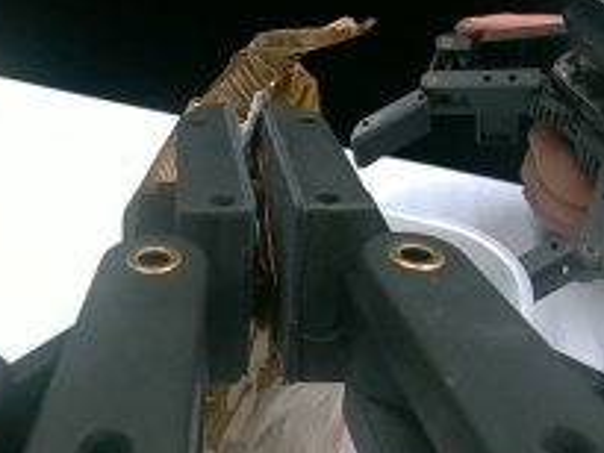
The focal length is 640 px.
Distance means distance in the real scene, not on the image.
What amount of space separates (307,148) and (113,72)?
1.148 metres

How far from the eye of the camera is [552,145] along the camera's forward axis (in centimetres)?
30.5

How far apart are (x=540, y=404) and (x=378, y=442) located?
26 mm

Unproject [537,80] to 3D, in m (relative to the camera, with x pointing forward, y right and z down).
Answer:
(0.290, 0.100, -0.063)

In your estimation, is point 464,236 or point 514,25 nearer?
point 464,236

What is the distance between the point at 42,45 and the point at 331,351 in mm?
1236

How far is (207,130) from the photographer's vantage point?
10.6cm

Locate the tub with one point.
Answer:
(464, 254)

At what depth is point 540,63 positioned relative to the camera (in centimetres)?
29.9

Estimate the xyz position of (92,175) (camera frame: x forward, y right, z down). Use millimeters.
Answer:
(378, -128, -31)

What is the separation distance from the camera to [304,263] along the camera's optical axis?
0.085m

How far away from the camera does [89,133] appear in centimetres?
40.7

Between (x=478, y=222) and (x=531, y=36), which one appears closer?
(x=531, y=36)

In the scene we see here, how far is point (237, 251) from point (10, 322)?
23.4cm

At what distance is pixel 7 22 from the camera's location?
3.764ft

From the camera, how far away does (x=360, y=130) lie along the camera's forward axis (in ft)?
0.952

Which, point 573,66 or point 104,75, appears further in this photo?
point 104,75

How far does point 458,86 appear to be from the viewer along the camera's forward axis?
293 millimetres
